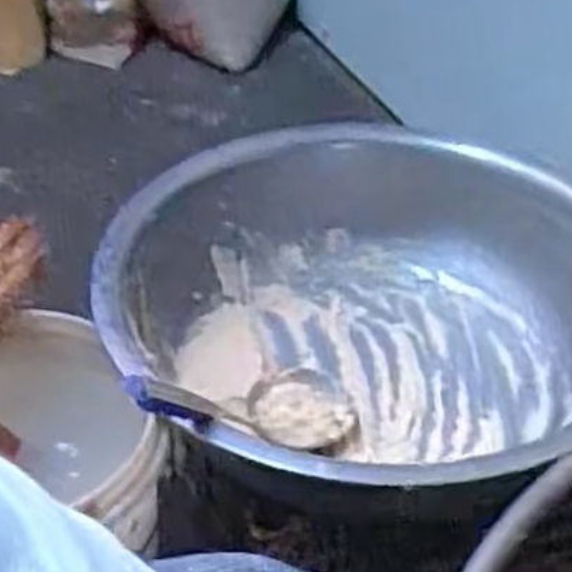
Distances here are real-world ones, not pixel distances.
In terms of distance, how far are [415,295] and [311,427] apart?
275mm

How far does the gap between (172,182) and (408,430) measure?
395 mm

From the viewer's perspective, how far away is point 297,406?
1.028 meters

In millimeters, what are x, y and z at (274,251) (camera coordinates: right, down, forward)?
(-14, -41, 1233)

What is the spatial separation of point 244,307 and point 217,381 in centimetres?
15.0

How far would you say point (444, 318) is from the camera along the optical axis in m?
1.187

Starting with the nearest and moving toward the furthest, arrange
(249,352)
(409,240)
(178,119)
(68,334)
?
(68,334) < (249,352) < (409,240) < (178,119)

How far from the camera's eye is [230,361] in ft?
3.568

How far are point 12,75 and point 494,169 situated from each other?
1.818 meters

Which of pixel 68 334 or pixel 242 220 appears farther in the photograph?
pixel 242 220

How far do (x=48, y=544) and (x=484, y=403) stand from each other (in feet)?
2.872

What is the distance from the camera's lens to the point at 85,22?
8.863ft

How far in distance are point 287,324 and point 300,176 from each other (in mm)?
191

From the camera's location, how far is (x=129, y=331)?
0.980 metres

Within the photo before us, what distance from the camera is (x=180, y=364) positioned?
3.601 feet

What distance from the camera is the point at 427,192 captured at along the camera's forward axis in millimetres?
1235

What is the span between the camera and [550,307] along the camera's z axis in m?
1.119

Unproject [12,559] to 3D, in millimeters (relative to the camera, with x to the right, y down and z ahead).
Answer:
(-60, 60, 214)

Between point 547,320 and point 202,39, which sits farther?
point 202,39

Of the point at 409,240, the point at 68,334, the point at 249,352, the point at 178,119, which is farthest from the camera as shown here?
the point at 178,119

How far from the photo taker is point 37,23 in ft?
8.398

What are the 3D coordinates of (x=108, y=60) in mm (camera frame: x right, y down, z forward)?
(-454, -574, 2627)

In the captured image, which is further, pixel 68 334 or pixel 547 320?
pixel 547 320
